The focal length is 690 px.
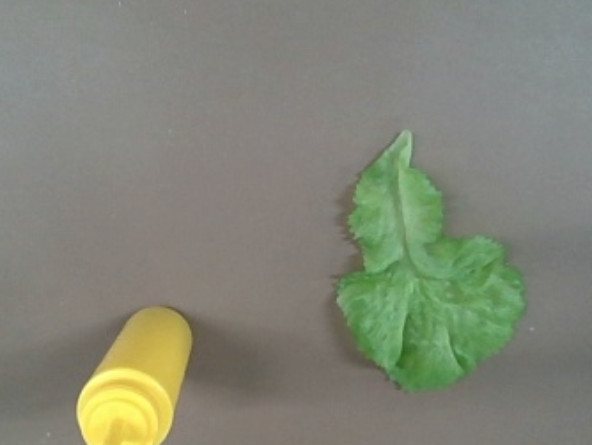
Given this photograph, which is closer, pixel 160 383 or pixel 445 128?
pixel 160 383

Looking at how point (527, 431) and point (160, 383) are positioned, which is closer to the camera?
point (160, 383)

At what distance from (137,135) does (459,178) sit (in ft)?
0.695

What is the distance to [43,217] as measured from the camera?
448 mm

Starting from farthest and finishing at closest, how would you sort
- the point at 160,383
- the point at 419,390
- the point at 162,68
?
the point at 419,390
the point at 162,68
the point at 160,383

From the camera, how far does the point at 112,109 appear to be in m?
0.442

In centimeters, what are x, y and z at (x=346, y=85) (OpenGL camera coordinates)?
(3.1, 8.5, -45.0)

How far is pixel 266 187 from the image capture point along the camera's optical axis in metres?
0.456

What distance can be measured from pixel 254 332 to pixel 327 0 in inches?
8.59

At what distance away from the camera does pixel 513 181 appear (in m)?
0.466

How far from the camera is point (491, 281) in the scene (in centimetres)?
46.5

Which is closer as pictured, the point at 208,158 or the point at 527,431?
the point at 208,158

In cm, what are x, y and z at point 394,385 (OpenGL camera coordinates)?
(6.9, -11.6, -48.2)

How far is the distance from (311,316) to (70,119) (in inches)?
8.07

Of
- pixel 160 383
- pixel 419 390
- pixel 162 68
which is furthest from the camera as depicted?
pixel 419 390

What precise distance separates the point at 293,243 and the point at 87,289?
143 millimetres

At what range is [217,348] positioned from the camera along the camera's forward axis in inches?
18.47

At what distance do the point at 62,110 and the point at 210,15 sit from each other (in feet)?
0.363

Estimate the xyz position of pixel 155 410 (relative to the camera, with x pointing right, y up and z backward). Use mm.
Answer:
(-69, -91, -323)

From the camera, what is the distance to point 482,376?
0.484m

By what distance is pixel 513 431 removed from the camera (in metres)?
0.492

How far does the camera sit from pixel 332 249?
1.524 ft

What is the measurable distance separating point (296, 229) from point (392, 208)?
6.4 cm
